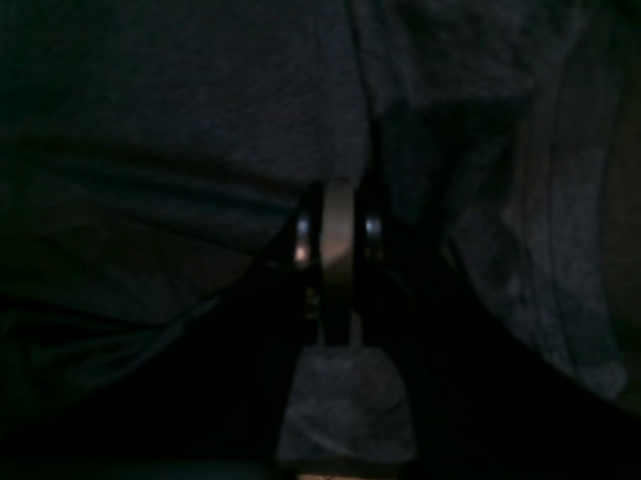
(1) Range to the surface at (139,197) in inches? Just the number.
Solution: 6.1
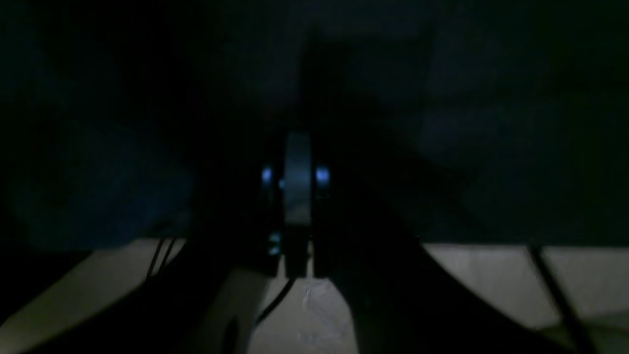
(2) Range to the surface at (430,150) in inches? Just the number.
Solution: 4.3
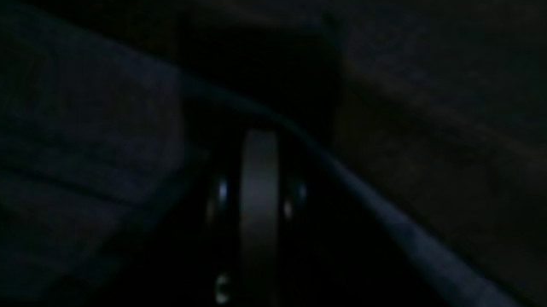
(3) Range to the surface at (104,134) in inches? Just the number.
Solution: 4.6
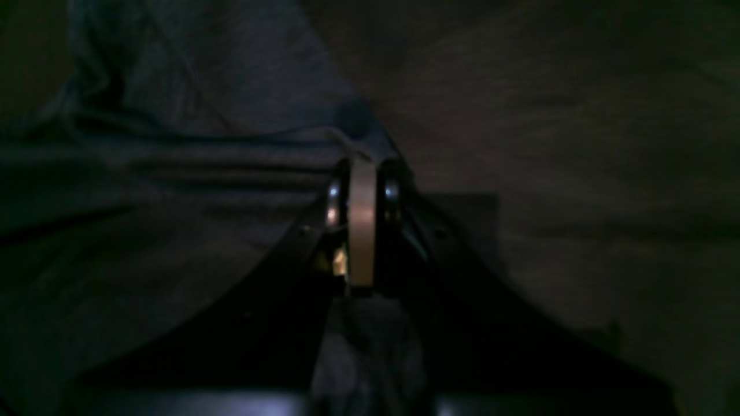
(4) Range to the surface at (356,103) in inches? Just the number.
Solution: 6.2
